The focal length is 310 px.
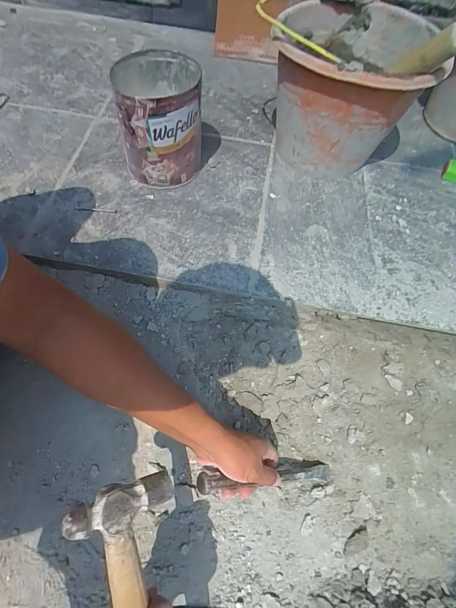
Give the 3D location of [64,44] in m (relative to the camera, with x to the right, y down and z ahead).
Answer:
(-0.469, -0.728, 0.908)

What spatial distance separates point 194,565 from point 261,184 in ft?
2.19

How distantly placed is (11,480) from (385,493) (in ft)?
1.88

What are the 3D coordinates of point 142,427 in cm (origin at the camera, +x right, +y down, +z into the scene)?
(-13.2, 19.1, 44.2)

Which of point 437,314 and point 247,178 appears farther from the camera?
point 247,178

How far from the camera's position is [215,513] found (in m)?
0.41

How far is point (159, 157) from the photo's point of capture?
0.56m

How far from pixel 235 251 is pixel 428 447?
1.511 feet

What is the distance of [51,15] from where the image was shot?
3.197 ft

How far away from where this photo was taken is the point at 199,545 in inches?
15.61

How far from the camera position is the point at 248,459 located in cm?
35.7

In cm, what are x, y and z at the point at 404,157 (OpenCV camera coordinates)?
(38.7, -31.9, 74.9)

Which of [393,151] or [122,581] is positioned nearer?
[122,581]

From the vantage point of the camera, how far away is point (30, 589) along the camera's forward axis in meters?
0.37

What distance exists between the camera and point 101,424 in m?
0.44

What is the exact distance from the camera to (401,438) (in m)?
0.51

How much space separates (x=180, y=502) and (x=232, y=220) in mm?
483

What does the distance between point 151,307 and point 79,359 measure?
23.2 centimetres

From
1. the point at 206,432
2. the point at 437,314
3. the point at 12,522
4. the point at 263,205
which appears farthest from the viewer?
the point at 263,205

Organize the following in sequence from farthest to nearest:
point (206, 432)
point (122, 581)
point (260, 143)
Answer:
point (260, 143) → point (206, 432) → point (122, 581)

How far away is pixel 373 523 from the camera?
442 mm

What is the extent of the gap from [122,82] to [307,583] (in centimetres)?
85.4

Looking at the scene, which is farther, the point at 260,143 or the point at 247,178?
the point at 260,143
